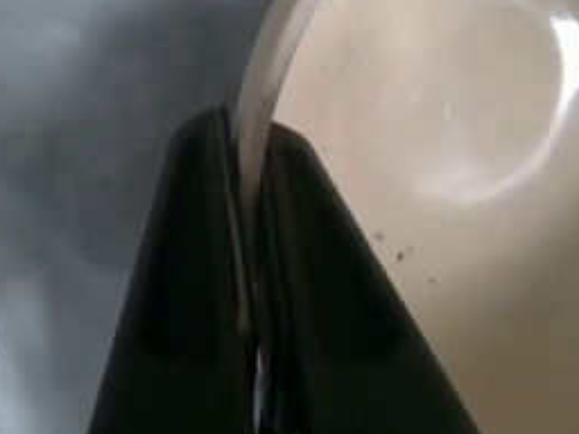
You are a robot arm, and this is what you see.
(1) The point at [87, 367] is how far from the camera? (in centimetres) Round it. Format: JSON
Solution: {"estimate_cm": 74}
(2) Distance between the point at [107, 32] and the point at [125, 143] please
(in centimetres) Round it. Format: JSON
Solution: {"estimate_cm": 10}
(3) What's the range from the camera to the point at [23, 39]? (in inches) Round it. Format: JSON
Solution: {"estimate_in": 24}
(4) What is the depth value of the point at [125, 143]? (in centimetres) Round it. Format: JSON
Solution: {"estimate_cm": 66}
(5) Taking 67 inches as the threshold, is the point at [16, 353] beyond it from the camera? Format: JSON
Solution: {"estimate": false}
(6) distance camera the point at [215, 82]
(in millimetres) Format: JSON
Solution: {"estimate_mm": 653}
